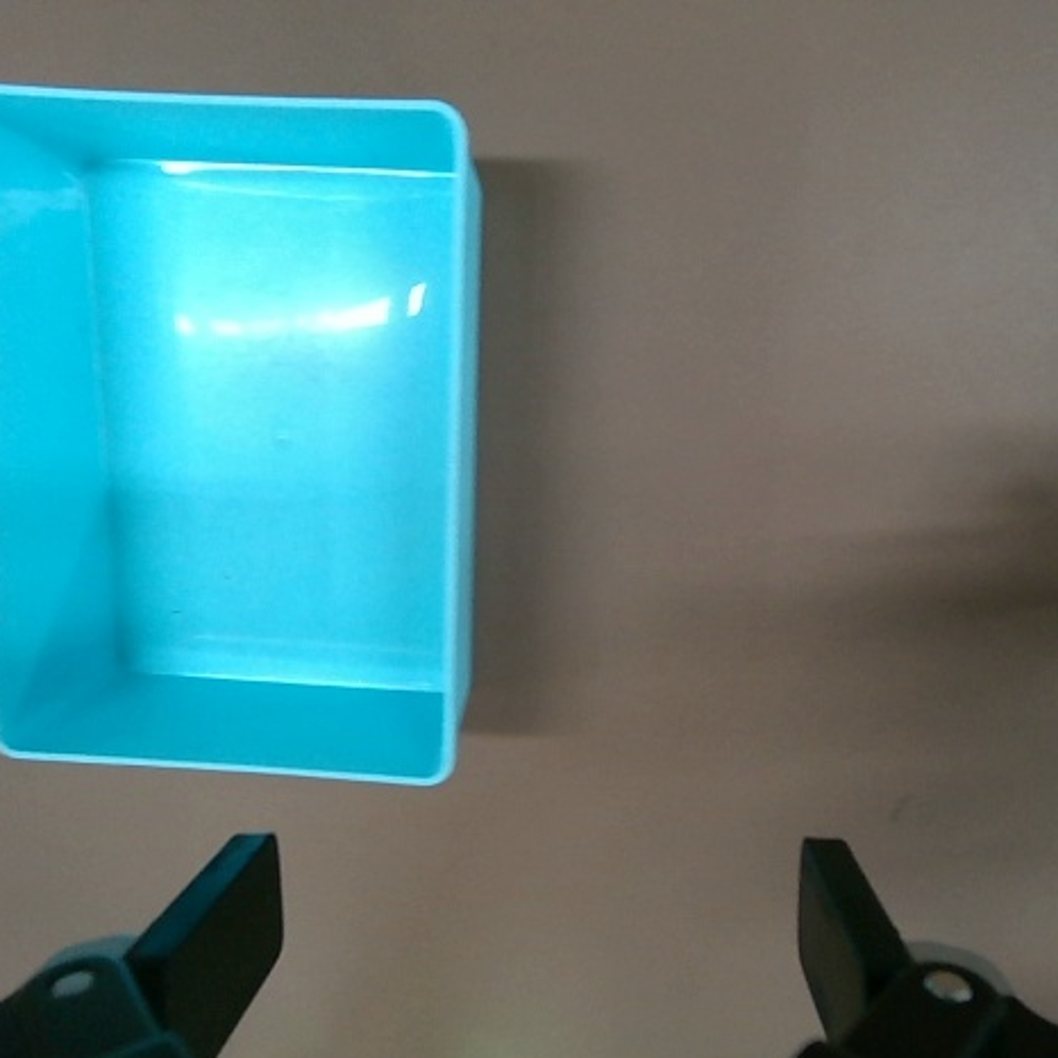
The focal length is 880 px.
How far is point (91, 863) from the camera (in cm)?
58.0
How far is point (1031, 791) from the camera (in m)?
0.549
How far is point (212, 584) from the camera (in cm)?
53.3
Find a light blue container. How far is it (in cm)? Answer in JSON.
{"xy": [212, 296], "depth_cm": 49.6}
